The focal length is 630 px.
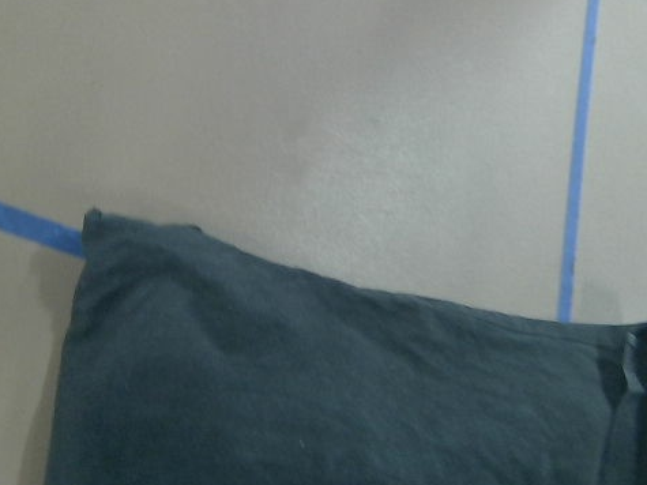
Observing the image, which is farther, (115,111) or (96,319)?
(115,111)

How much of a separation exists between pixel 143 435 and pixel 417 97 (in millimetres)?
219

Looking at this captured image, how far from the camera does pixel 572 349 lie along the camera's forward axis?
339 millimetres

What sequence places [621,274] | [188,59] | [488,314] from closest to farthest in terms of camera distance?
1. [188,59]
2. [488,314]
3. [621,274]

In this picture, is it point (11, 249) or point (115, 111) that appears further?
point (115, 111)

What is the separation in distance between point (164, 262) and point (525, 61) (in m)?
0.26

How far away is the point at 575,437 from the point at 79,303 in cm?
24.5

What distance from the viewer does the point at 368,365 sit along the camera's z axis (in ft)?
0.91

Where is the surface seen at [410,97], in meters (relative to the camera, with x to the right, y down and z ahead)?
(0.046, -0.077, 0.341)

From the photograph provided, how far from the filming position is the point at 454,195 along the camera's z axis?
33.9cm

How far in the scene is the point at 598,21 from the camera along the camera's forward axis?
43.0 cm

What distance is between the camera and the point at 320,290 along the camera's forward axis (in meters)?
0.28

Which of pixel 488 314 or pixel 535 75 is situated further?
pixel 535 75

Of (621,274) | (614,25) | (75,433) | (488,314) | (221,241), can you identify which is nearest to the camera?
(75,433)

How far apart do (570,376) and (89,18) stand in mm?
288

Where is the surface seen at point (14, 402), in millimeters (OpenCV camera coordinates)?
(-111, 58, 225)

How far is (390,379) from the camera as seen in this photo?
282 millimetres

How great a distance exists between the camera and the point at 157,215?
10.39 inches

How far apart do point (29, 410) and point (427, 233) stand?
7.81 inches

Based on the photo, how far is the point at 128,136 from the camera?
0.27 meters

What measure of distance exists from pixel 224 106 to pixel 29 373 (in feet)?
0.46

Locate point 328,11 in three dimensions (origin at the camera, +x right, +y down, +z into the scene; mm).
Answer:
(3, -118, 329)

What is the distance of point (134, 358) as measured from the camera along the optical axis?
23.7 centimetres
